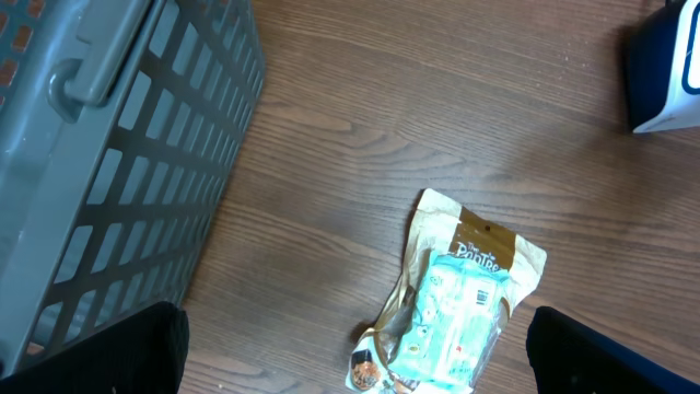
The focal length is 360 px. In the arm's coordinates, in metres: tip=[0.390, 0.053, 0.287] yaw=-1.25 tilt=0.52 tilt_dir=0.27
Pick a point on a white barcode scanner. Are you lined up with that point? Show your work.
White barcode scanner: pixel (662, 61)
Where the gripper would land: (342, 246)
Error right in the image ≈ 0.309 m
Error up in the image ≈ 0.185 m
Image right, in the arm's axes = (cos(yaw), sin(yaw)) = (cos(-1.25), sin(-1.25)) = (0.315, -0.949)
Image up, in the arm's axes = (-sin(yaw), cos(yaw)) = (0.949, 0.315)
Move = error right × image right + error up × image up = 0.309 × (0.315, -0.949) + 0.185 × (0.949, 0.315) = (0.273, -0.235) m
Goal = tip + move = (0.390, 0.053) + (0.273, -0.235) = (0.663, -0.182) m
Distance to move = √(0.273² + (-0.235)²) = 0.360 m
Lined up (within 0.02 m)? 0.360 ≥ 0.02, so no
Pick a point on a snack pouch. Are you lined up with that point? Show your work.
Snack pouch: pixel (473, 264)
Where the gripper would land: (342, 246)
Error right in the image ≈ 0.128 m
Error up in the image ≈ -0.013 m
Image right, in the arm's axes = (cos(yaw), sin(yaw)) = (cos(-1.25), sin(-1.25)) = (0.315, -0.949)
Image up, in the arm's axes = (-sin(yaw), cos(yaw)) = (0.949, 0.315)
Move = error right × image right + error up × image up = 0.128 × (0.315, -0.949) + (-0.013) × (0.949, 0.315) = (0.028, -0.126) m
Goal = tip + move = (0.390, 0.053) + (0.028, -0.126) = (0.418, -0.073) m
Distance to move = √(0.028² + (-0.126)²) = 0.129 m
Lined up (within 0.02 m)? 0.129 ≥ 0.02, so no
